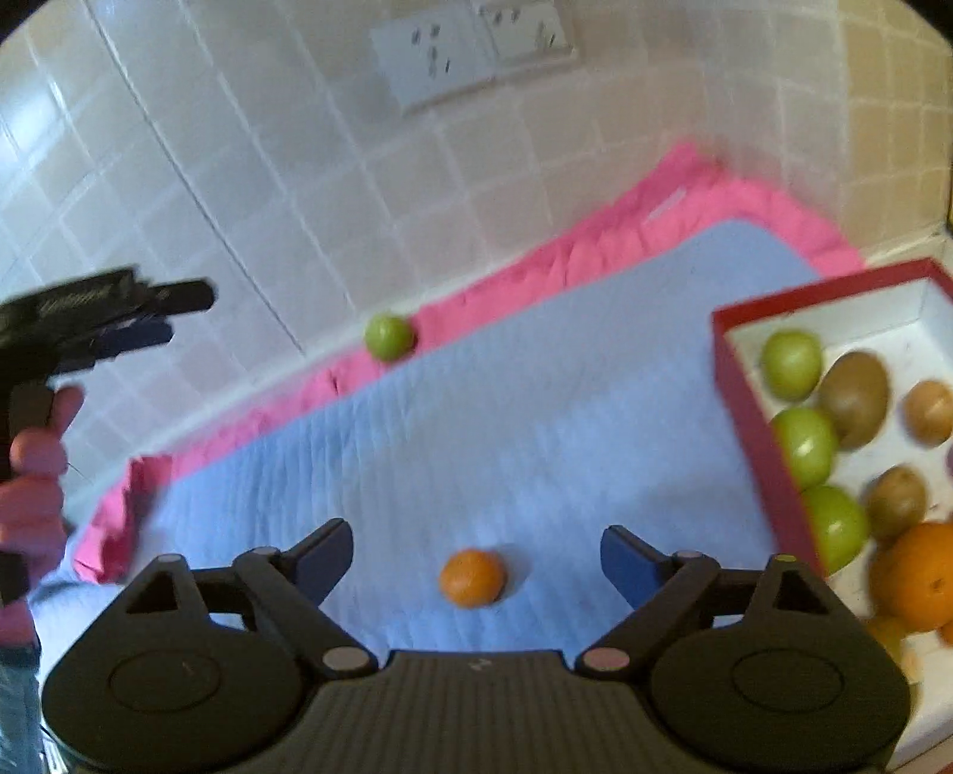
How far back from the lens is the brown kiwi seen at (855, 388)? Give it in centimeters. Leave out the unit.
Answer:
18.5
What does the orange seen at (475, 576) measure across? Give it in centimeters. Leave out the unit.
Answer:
3.8
